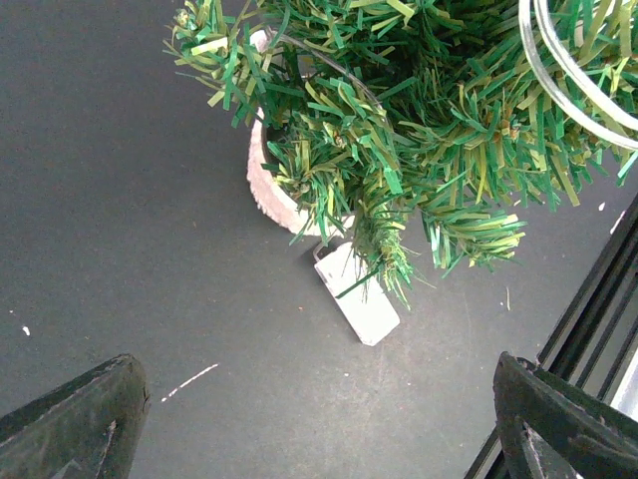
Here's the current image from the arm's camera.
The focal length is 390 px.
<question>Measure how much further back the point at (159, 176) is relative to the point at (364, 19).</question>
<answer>16.8 cm</answer>
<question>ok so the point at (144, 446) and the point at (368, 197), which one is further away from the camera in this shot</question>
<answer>the point at (144, 446)</answer>
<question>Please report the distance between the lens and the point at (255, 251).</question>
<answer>29.5 cm</answer>
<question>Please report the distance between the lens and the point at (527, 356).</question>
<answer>37.6 cm</answer>
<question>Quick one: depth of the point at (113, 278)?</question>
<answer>25.7 cm</answer>
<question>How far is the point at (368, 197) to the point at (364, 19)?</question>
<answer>6.3 cm</answer>
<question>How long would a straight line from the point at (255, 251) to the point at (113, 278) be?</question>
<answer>9.7 cm</answer>
